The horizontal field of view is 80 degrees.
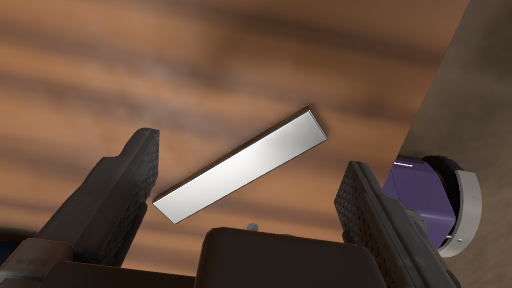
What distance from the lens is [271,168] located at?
22.0 cm

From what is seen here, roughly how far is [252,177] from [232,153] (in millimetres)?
24

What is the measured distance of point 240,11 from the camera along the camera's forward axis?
178 mm

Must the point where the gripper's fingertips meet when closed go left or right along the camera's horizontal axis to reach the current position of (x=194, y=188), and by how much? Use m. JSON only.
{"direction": "left", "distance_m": 0.044}

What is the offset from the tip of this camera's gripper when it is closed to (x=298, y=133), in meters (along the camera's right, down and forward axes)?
(0.031, -0.020, 0.049)

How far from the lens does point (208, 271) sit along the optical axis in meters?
0.046

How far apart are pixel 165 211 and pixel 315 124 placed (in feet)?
0.436

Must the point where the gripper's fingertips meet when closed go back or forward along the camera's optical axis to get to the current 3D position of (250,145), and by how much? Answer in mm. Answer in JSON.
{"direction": "forward", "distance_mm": 53}

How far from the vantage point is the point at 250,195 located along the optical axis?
241 millimetres

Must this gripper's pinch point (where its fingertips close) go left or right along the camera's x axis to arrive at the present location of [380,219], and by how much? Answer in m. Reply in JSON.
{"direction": "right", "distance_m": 0.050}

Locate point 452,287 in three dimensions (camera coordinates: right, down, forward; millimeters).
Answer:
(60, 44, 93)

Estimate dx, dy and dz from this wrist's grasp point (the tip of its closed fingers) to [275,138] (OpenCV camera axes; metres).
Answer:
(0.015, -0.016, 0.051)

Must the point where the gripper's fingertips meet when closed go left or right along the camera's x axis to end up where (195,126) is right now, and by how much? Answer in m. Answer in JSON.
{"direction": "left", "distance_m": 0.040}

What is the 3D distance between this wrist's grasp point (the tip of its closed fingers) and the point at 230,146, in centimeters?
6.6

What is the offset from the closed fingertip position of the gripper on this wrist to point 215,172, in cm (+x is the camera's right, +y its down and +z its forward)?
(-2.7, 0.8, 6.4)

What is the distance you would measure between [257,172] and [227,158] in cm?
2.4

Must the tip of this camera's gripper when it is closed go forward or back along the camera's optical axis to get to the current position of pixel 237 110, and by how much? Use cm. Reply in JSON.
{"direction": "forward", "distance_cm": 4.9}

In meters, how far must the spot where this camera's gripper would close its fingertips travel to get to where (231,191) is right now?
0.077

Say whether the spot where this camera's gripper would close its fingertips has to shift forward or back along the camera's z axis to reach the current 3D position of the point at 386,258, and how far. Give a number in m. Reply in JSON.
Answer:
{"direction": "back", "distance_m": 0.054}

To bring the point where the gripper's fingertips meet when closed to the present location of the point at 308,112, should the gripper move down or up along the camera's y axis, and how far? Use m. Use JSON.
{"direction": "up", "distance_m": 0.033}
